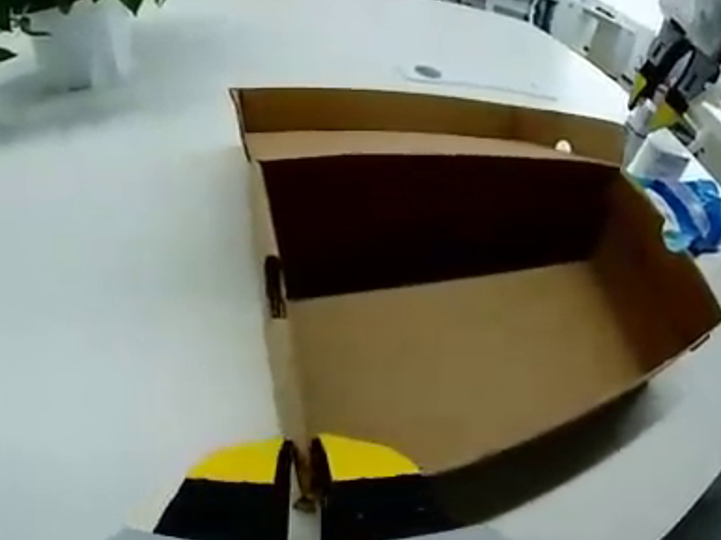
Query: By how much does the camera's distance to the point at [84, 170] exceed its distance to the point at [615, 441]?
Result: ~2.7 in
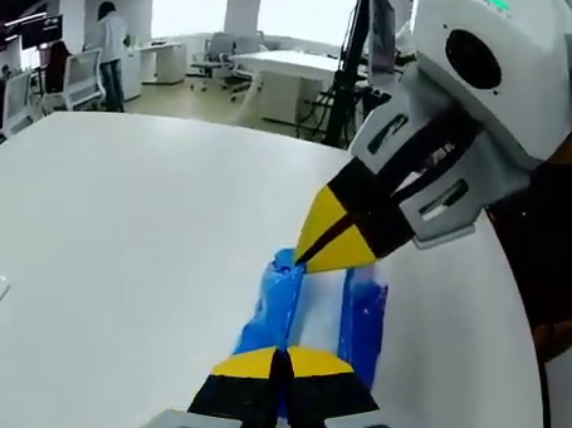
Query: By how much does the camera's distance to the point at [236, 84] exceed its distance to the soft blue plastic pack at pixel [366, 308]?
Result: ~135.3 in
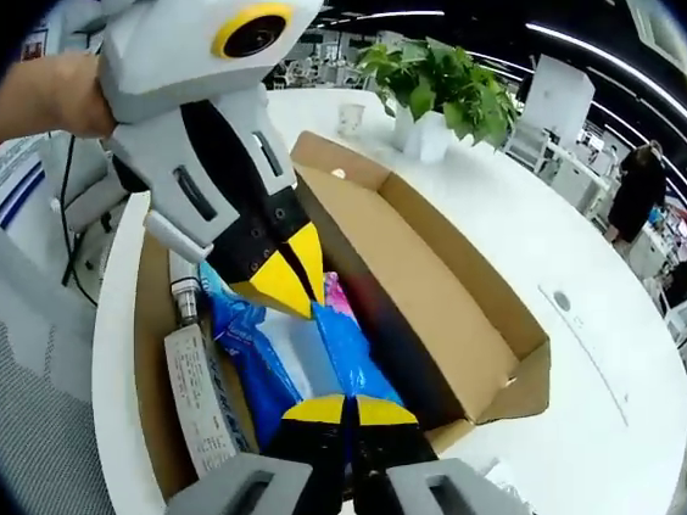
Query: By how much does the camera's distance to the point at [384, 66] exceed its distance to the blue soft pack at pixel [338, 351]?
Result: ~12.3 in
